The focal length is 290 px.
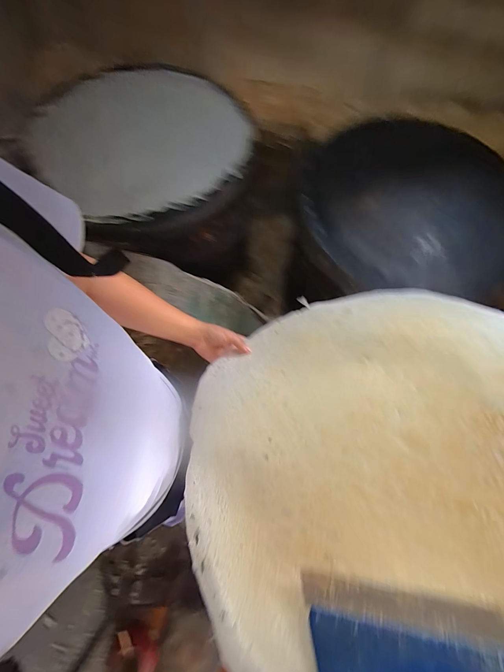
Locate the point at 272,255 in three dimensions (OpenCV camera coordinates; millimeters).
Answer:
(93, -369, 1322)

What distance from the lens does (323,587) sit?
0.293 metres

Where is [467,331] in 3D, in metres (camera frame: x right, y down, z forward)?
(0.321, -0.007, 0.426)

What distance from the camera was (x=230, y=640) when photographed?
28.7cm

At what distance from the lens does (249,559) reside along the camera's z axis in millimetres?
328

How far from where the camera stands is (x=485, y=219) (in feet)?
2.261

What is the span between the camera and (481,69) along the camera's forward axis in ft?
3.322

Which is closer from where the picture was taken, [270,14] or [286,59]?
[270,14]

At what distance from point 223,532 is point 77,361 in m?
0.274

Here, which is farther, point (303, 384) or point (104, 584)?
point (104, 584)

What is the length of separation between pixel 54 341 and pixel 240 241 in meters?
0.940

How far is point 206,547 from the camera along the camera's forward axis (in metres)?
0.343

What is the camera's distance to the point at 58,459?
210 mm

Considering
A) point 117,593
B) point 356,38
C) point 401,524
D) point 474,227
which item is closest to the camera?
point 401,524

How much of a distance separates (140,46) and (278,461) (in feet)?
4.839

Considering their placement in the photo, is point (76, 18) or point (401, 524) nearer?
point (401, 524)

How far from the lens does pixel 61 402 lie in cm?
21.9

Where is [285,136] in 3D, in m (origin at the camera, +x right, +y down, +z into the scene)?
(0.120, -0.712, 1.027)

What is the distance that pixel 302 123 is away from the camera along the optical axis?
0.982 m

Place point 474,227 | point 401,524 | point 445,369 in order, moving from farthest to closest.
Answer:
point 474,227
point 445,369
point 401,524

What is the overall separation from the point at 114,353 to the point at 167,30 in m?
1.281

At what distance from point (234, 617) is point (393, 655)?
150mm

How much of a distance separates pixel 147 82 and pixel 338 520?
1078 millimetres
